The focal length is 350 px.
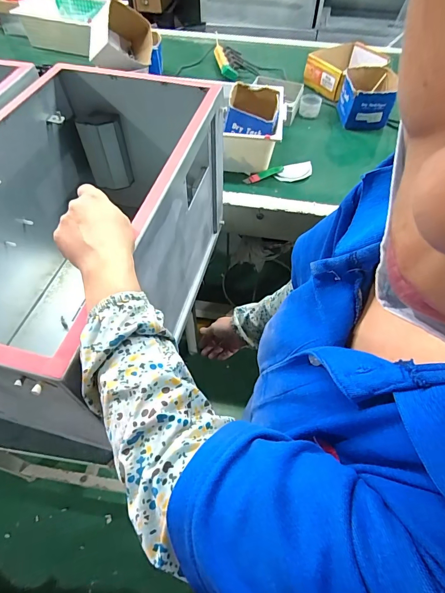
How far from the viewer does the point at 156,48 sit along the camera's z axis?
1126 mm

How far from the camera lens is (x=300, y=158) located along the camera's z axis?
3.370 feet

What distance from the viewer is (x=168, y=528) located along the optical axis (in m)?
0.20

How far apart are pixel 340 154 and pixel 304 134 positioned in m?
0.13

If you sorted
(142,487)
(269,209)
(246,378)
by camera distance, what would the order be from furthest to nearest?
(246,378), (269,209), (142,487)

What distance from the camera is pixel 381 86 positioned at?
1021 millimetres

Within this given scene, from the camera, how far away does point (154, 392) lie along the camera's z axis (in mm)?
250

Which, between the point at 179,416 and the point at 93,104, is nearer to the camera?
the point at 179,416

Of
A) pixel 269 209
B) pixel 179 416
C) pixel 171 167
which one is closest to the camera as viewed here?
pixel 179 416

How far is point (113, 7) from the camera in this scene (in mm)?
921

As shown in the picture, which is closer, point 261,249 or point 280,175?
point 280,175

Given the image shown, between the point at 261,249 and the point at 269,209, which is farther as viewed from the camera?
the point at 261,249

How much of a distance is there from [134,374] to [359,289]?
0.571 ft

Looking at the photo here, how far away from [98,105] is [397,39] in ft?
4.61

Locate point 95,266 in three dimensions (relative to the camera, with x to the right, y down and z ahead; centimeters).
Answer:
(-11.5, -2.7, 31.7)

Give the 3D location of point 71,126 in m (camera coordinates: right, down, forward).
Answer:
(-0.290, -0.327, 0.671)

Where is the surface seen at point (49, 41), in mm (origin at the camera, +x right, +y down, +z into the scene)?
(-639, -944, 1295)

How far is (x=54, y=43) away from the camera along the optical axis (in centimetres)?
130.3

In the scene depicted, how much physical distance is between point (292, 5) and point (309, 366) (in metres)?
1.77

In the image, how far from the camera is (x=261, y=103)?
97.7 centimetres

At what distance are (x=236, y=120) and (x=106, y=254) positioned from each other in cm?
70.9

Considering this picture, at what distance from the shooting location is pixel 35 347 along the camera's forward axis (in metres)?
0.69

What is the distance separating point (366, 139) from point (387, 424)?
105.5 cm
